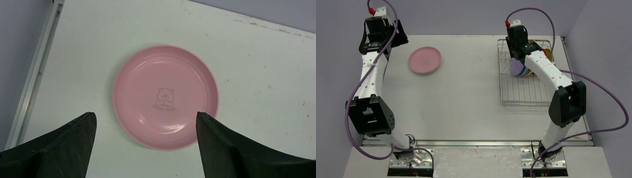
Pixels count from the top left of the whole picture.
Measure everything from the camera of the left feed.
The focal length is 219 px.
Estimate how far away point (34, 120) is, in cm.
38.8
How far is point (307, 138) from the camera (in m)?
0.461
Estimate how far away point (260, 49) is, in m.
0.486
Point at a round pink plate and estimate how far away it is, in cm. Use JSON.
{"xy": [165, 96], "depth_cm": 42.5}
